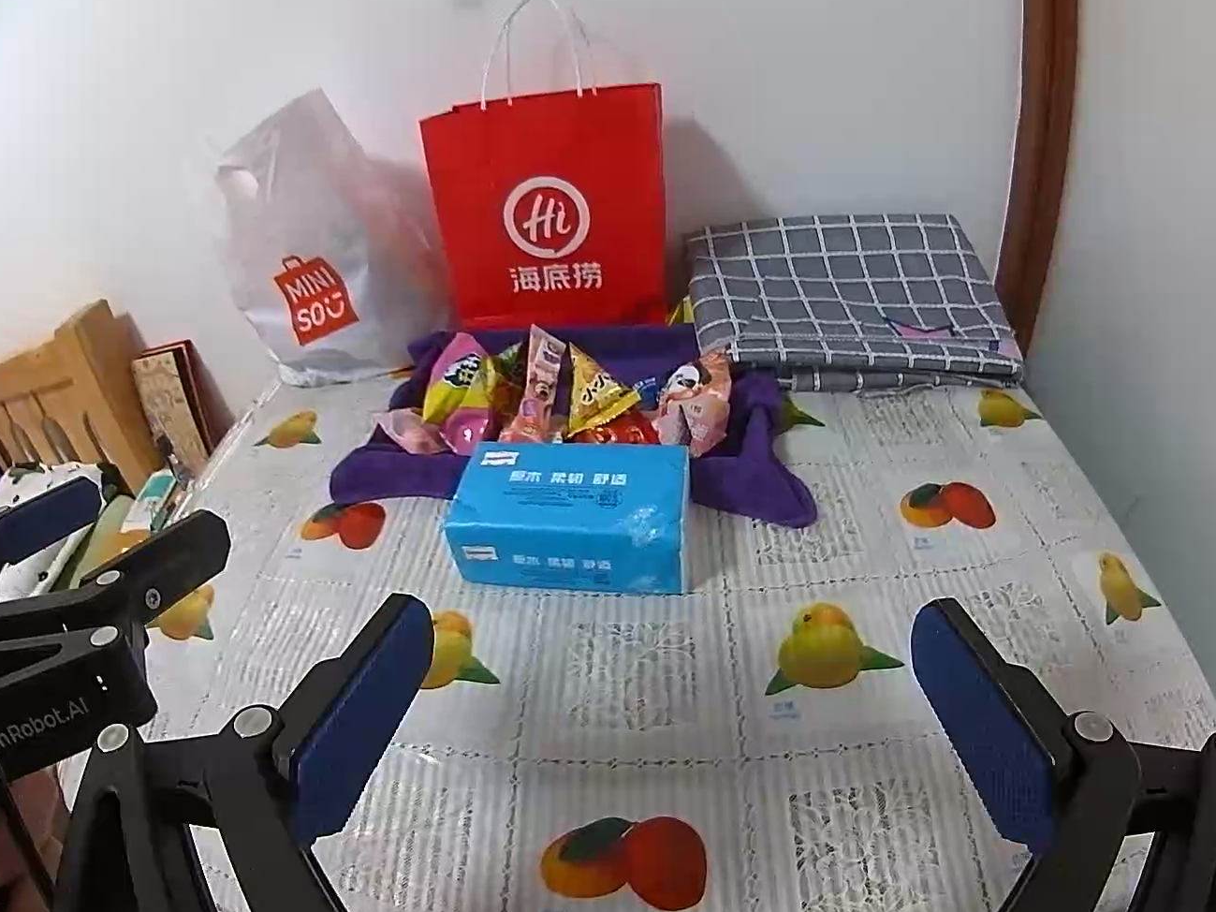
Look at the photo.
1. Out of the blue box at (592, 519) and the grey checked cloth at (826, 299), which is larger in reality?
The grey checked cloth.
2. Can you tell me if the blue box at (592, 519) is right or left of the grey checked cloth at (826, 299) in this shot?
Left.
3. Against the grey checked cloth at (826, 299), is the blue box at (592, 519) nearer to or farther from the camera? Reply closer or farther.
Closer.
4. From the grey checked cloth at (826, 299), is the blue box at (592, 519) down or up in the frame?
Down.
